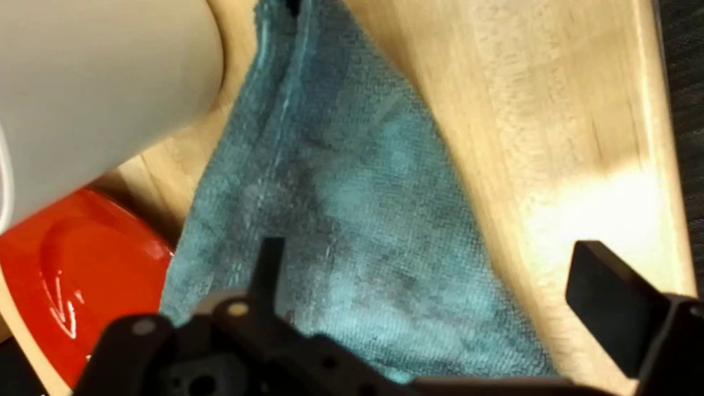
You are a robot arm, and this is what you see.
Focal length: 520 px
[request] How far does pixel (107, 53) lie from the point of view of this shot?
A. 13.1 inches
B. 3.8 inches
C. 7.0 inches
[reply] C
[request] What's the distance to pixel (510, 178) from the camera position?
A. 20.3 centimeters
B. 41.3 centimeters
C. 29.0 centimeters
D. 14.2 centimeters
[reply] A
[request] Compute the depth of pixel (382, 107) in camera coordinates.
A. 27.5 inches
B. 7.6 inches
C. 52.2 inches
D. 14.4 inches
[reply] B
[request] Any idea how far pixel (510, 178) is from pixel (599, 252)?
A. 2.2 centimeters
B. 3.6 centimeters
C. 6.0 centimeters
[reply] C
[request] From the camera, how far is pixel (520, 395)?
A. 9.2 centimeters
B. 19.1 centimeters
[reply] A
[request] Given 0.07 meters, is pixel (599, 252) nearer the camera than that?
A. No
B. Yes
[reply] A
